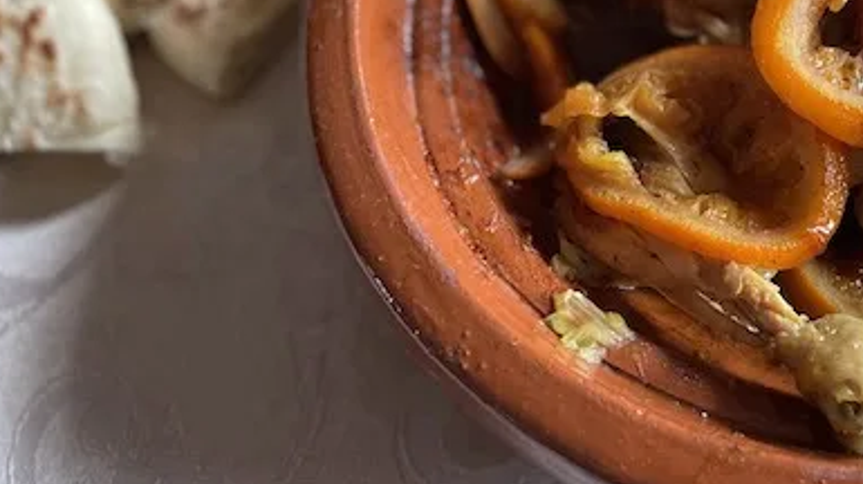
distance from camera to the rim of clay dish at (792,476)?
433 millimeters
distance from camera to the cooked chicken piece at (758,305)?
467 millimeters
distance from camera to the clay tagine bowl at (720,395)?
463 millimeters
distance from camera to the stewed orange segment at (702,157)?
497 millimeters
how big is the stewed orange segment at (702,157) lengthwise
70 millimeters
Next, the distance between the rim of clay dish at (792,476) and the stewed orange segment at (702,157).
91 millimeters
